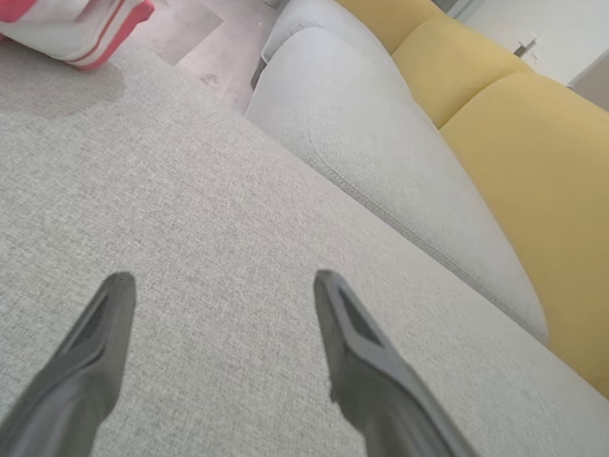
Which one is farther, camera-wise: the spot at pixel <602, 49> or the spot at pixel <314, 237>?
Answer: The spot at pixel <602, 49>
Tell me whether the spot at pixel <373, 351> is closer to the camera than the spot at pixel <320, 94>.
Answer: Yes
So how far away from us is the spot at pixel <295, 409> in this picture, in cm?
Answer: Approx. 20.2 centimetres
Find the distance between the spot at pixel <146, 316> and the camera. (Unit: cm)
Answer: Approx. 18.0 centimetres
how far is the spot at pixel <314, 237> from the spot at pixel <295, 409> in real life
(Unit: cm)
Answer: Approx. 14.3 centimetres
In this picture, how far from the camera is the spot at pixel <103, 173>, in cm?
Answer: Approx. 21.8 centimetres
